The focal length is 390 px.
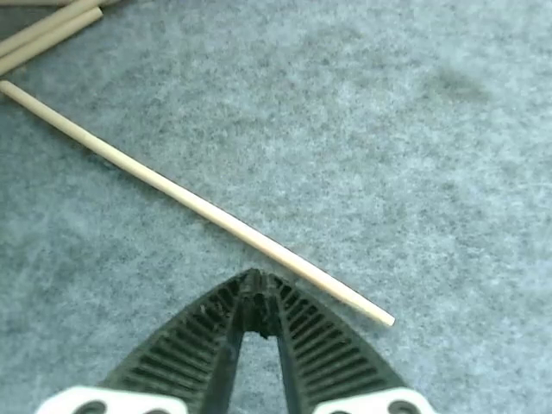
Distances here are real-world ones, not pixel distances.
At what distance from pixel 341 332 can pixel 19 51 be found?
18.7cm

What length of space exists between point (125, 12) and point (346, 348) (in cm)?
18.1

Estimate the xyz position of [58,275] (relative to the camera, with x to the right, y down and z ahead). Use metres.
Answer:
(-0.089, 0.027, 0.152)

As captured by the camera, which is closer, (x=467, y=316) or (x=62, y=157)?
(x=467, y=316)

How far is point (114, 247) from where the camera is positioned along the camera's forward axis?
155 millimetres

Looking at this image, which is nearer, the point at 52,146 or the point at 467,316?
the point at 467,316

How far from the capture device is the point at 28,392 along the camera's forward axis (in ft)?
0.47

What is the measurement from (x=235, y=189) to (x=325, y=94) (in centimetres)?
5.7

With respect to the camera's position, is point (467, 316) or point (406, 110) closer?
point (467, 316)

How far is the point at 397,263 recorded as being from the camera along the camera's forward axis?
149 millimetres

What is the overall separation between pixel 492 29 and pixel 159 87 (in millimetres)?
151

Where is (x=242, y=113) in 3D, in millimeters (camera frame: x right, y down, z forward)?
(-19, -40, 167)

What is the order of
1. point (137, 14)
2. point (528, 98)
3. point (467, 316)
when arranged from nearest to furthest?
1. point (467, 316)
2. point (528, 98)
3. point (137, 14)

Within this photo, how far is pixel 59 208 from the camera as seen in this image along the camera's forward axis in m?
0.16

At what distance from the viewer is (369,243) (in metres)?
0.15

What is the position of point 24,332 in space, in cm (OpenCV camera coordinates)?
(-9.9, 4.7, 14.7)

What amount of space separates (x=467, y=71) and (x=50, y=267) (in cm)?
19.0

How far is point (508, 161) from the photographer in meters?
0.16

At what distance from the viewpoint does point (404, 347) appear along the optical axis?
141 mm

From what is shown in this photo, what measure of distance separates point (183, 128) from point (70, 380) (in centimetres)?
10.6

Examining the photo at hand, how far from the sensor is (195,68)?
175mm

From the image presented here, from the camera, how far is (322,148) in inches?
6.38

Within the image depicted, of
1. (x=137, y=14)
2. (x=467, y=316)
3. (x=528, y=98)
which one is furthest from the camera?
(x=137, y=14)
